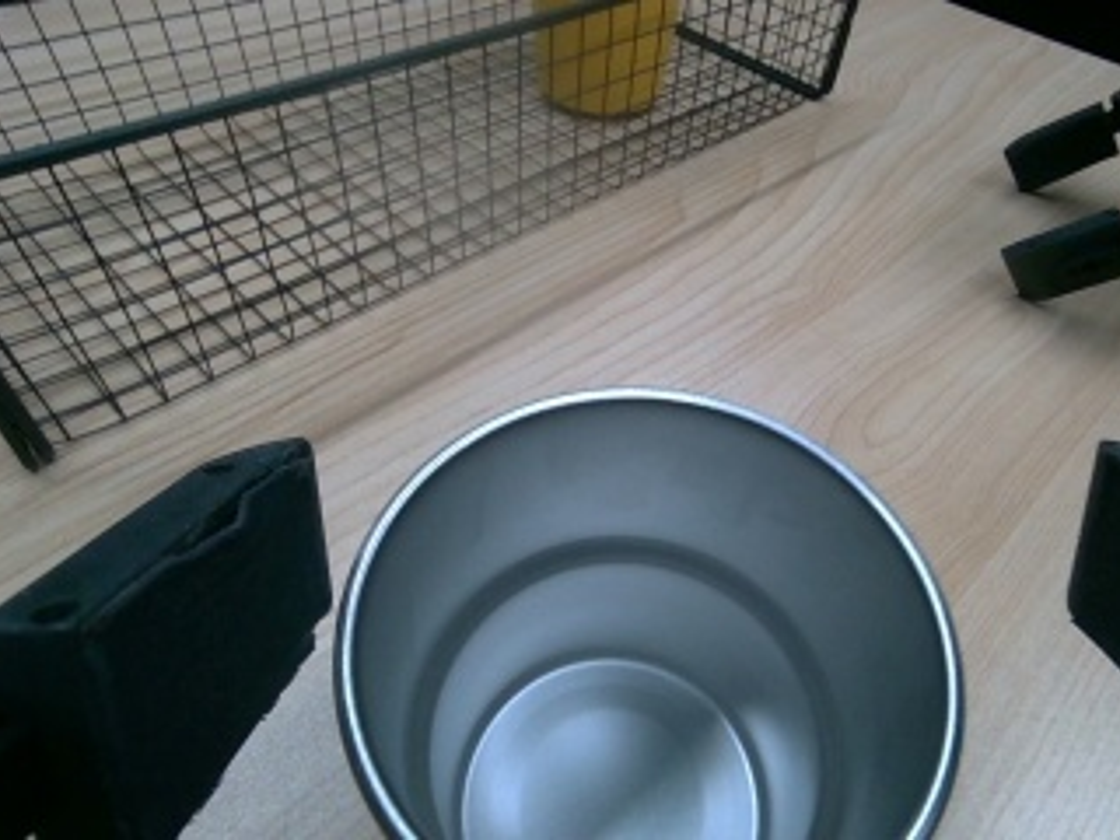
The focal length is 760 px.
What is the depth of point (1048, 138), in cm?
32.8
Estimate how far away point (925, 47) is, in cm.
45.4
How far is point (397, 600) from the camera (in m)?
0.11
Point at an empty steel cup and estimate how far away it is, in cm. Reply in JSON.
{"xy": [649, 614], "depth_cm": 16.4}
